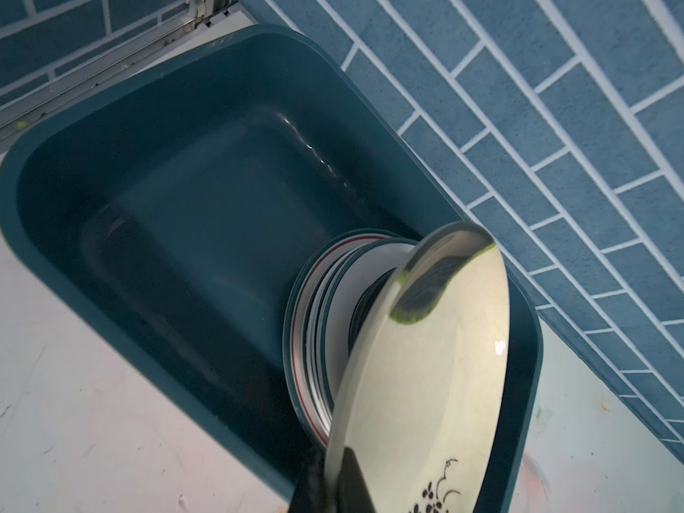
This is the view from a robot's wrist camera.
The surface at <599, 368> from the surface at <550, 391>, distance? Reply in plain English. In the real scene, the surface at <599, 368> and the surface at <550, 391> are separated by 15.7 centimeters, point to point.
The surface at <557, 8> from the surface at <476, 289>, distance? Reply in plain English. In the real scene, the surface at <557, 8> and the surface at <476, 289> are separated by 23.0 centimeters, point to point.
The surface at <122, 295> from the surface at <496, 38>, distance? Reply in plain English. In the real scene, the surface at <122, 295> and the surface at <496, 38> are separated by 35.1 centimeters, point to point.
